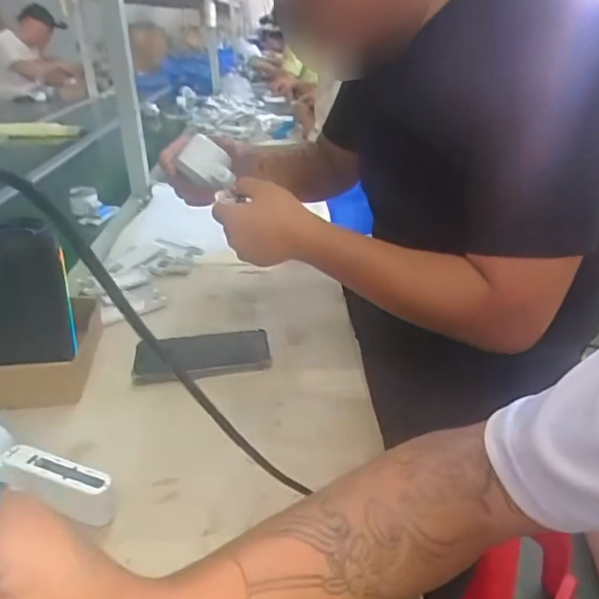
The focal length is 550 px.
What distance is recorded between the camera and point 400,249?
580 millimetres

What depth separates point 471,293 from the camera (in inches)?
21.60

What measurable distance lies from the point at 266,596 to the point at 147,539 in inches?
8.65

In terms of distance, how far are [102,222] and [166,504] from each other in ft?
2.621

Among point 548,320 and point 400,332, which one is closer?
point 548,320

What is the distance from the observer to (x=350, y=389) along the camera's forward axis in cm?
61.5

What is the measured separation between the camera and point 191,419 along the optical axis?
55.3 centimetres

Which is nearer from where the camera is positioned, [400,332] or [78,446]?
[78,446]

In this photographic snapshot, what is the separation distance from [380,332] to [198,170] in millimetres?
311

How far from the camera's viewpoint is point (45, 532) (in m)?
0.208

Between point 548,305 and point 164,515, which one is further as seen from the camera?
point 548,305

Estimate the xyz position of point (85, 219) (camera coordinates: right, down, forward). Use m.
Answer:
(-0.448, -0.167, 1.145)

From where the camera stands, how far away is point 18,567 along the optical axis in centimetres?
19.4

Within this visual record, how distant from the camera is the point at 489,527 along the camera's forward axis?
342mm

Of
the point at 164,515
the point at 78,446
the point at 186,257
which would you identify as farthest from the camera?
the point at 186,257

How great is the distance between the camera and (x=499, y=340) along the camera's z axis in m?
0.565

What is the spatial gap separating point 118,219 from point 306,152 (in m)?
0.520

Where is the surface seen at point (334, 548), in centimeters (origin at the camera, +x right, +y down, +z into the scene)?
(1.9, 13.4, 29.3)

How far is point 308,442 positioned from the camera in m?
0.540

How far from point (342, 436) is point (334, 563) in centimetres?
26.1

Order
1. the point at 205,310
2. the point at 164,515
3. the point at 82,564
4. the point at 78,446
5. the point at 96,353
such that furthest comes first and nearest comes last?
the point at 205,310, the point at 96,353, the point at 78,446, the point at 164,515, the point at 82,564

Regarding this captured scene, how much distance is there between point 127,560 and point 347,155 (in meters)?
0.668

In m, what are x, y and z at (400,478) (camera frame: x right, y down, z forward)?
(0.061, 0.108, 0.331)
